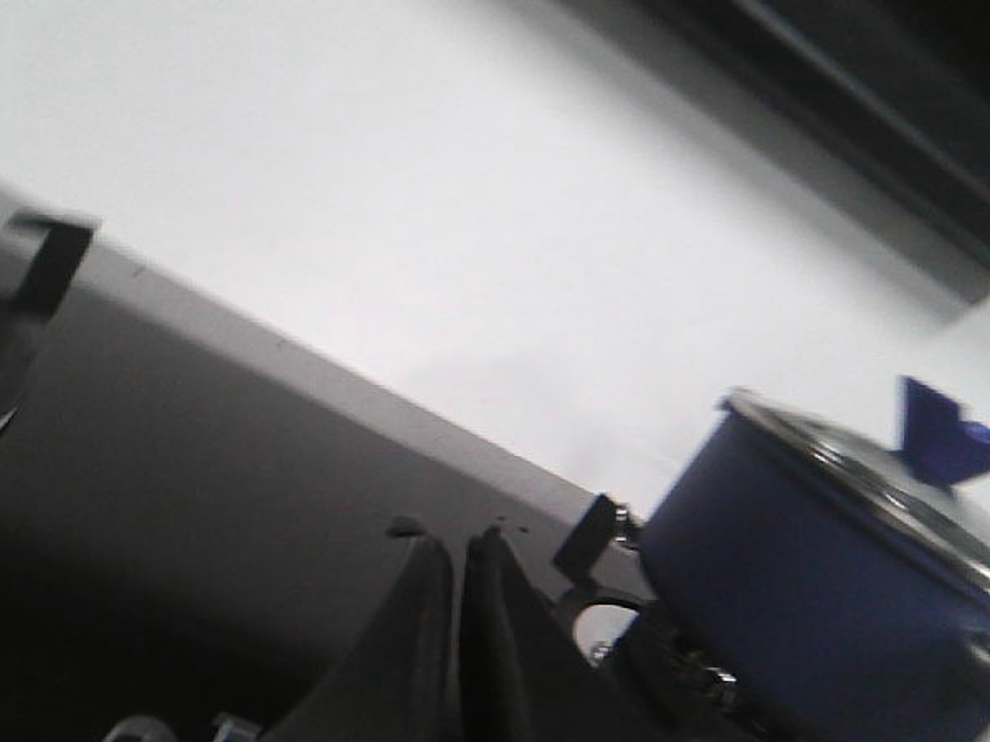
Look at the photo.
What's the left-right separation from the fingertips to the purple lid knob seen at 944,447? No need to be exact. Write numbers in words. -> Right: eight inches.
how much further does the gripper need to advance to be level with the purple lid knob seen at 944,447
No need to be exact. Write numbers in words. -> Eight inches.
How much does the wrist need to advance for the fingertips to be even with the pot seen at 822,554? No need to be exact. Write numbers in words. -> Six inches.
